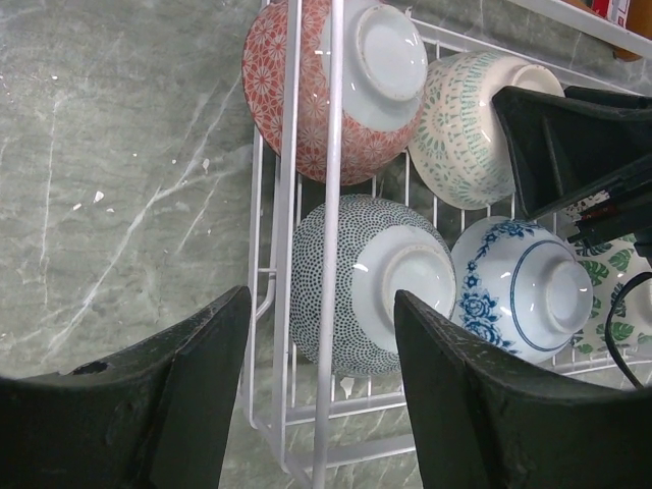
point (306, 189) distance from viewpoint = 29.0 centimetres
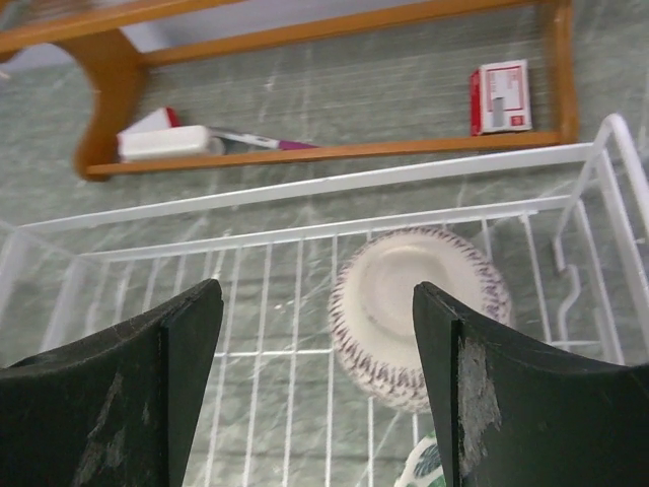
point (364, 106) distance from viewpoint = 39.8 centimetres
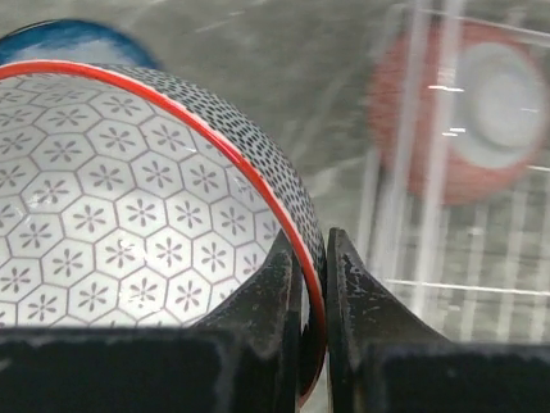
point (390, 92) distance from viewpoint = 27.6 centimetres
